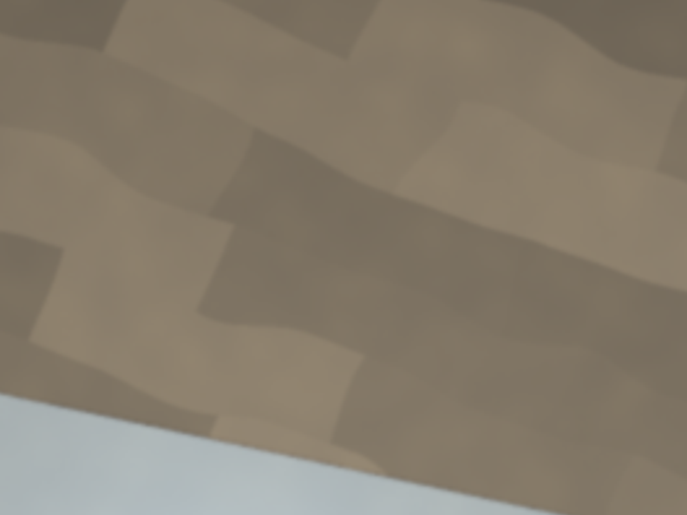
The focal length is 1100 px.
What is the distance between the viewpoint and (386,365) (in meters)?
0.219

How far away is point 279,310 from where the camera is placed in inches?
8.41

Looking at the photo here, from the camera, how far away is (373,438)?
220 mm

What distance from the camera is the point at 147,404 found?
0.211 meters
